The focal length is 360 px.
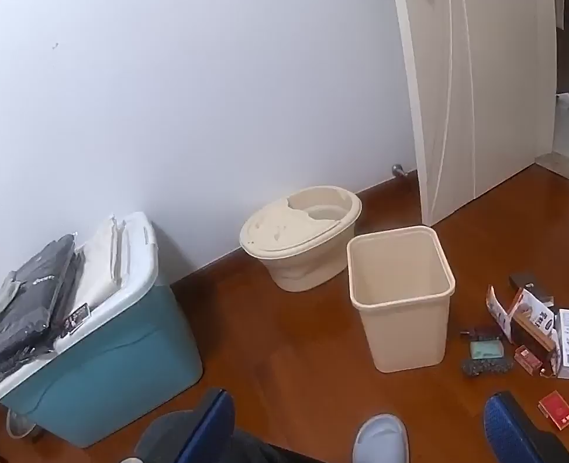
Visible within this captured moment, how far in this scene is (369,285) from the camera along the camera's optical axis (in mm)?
884

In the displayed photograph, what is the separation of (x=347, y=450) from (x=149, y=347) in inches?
20.02

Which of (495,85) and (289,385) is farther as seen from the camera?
(495,85)

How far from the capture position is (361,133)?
49.39 inches

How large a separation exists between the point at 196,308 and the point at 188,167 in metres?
0.465

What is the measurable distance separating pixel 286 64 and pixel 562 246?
1.063 metres

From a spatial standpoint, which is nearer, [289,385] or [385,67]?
[289,385]

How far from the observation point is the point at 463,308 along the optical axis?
864 mm

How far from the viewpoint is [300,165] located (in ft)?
4.020

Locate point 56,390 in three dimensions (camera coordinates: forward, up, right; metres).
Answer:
(0.700, -0.344, -0.586)

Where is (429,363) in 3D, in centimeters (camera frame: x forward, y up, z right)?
(74.3, -29.9, 33.0)

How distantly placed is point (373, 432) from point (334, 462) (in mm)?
115

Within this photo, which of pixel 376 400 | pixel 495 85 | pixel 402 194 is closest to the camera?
pixel 376 400

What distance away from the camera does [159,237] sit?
113.8 cm

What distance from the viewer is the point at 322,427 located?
0.713m

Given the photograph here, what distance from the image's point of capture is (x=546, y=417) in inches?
21.02

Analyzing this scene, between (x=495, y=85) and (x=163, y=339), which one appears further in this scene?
(x=495, y=85)

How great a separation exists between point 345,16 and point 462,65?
15.98 inches

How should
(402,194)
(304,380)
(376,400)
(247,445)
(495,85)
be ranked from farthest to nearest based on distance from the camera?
(402,194) → (495,85) → (304,380) → (376,400) → (247,445)

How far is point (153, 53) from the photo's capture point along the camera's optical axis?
89.2 centimetres

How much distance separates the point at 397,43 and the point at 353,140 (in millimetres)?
405

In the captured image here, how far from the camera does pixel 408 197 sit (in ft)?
4.558

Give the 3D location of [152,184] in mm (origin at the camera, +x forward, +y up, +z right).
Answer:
(1058, 153, -406)
